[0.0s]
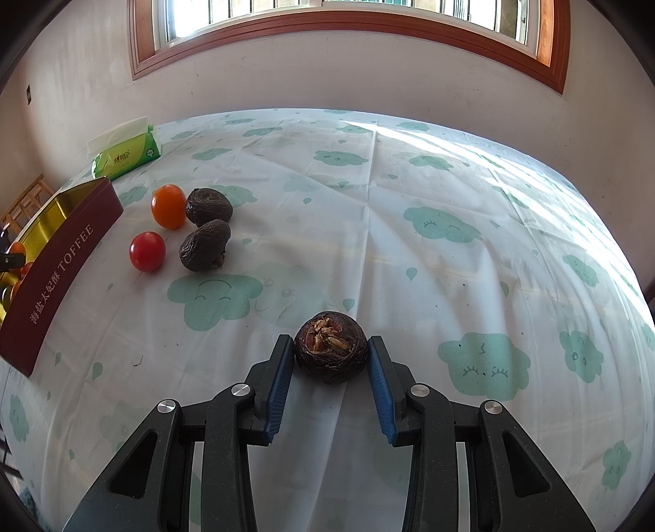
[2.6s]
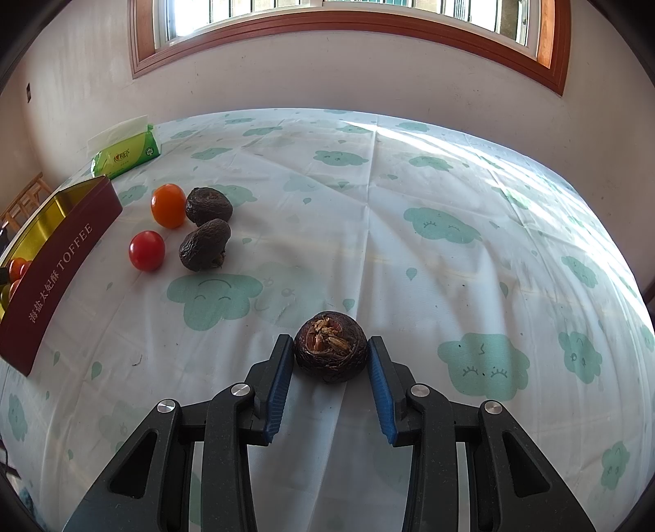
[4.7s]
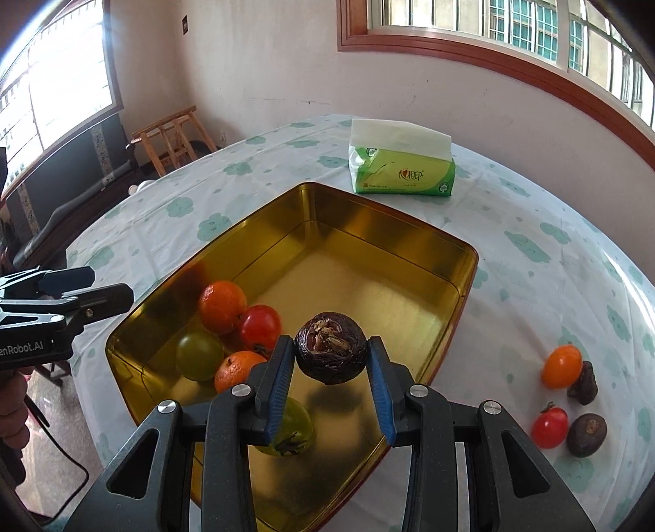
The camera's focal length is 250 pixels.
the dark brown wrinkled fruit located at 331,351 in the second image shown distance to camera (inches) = 4.2
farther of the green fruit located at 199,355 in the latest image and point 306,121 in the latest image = point 306,121 in the latest image
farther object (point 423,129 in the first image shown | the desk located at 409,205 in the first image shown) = point 423,129 in the first image shown
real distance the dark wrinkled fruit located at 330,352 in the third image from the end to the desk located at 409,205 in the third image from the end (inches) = 6.3
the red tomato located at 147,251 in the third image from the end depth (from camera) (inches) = 5.8
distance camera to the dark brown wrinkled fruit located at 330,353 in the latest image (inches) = 4.2
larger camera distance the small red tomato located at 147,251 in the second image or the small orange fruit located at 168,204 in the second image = small orange fruit
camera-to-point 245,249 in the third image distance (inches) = 8.4
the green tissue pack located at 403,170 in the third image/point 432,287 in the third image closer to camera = point 432,287 in the third image
